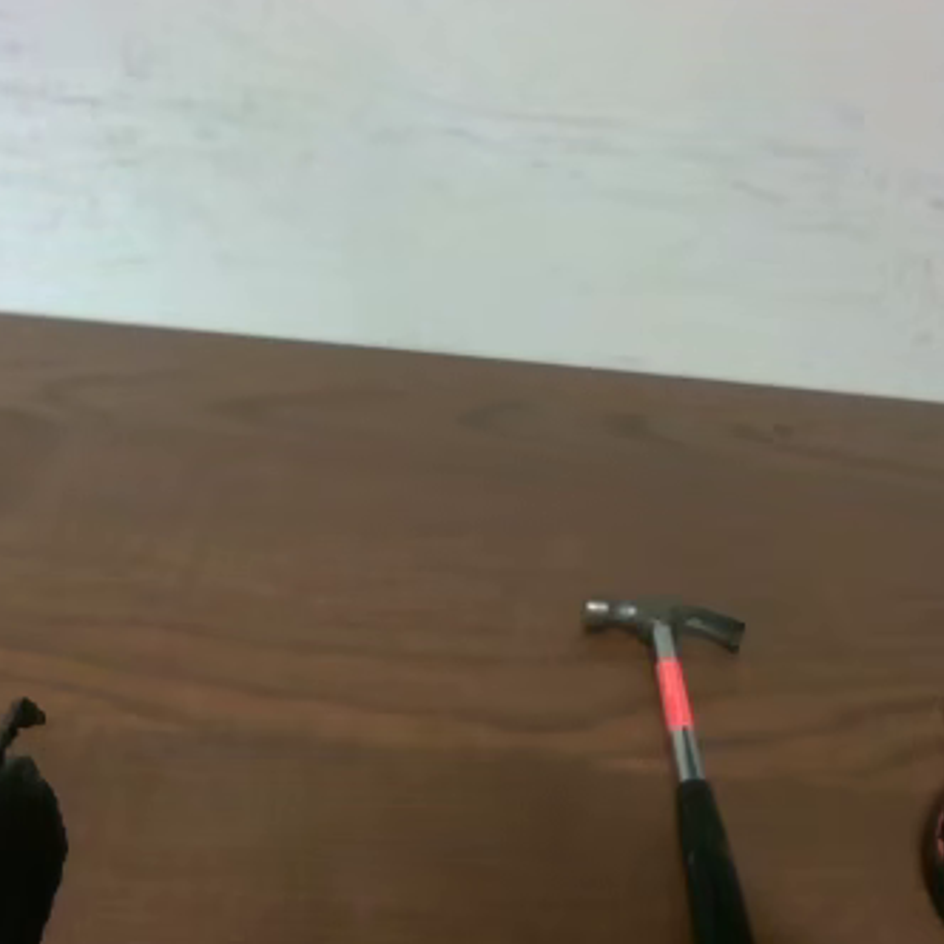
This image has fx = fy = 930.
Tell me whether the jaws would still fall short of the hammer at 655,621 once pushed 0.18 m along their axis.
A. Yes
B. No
A.
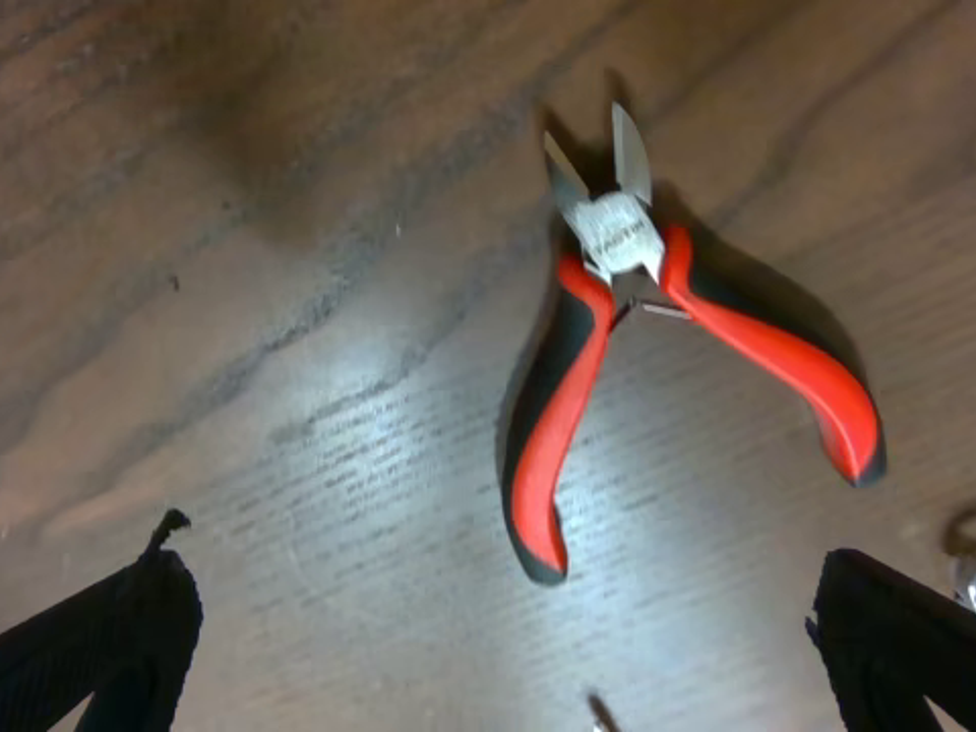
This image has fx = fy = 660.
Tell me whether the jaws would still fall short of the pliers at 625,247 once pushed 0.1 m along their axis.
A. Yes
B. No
B.
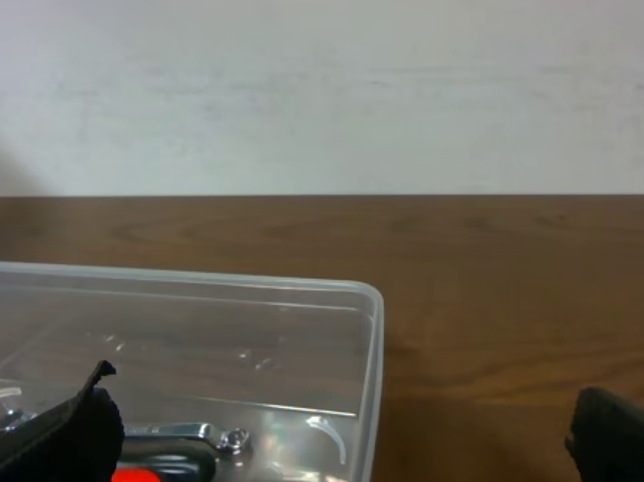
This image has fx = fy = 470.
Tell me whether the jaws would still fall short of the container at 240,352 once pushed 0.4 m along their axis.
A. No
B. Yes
A.
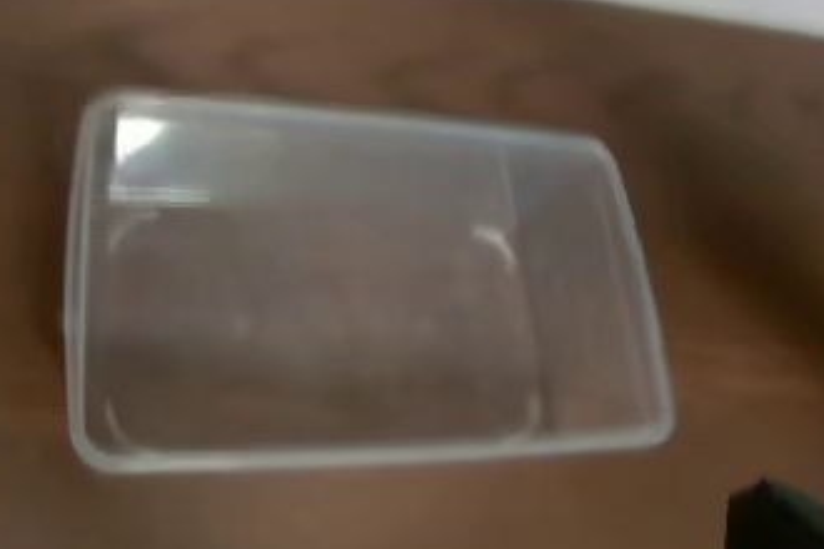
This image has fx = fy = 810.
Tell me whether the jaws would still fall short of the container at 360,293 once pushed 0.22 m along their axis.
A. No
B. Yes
B.
